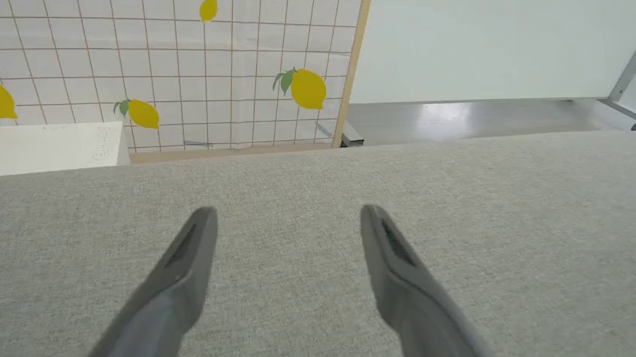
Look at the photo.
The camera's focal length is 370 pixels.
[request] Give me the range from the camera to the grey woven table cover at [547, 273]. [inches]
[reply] 7.9
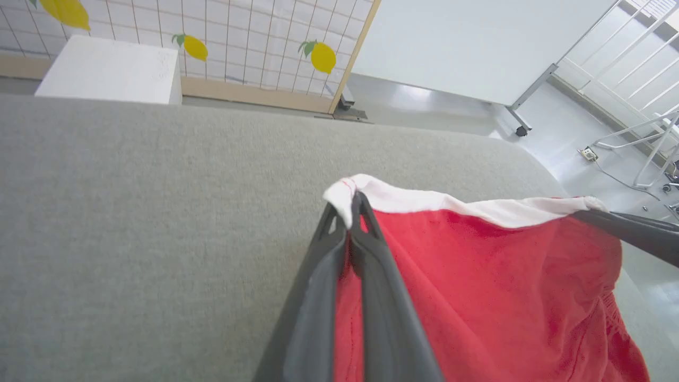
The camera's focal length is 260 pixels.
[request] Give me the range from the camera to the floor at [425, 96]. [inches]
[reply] 52.2
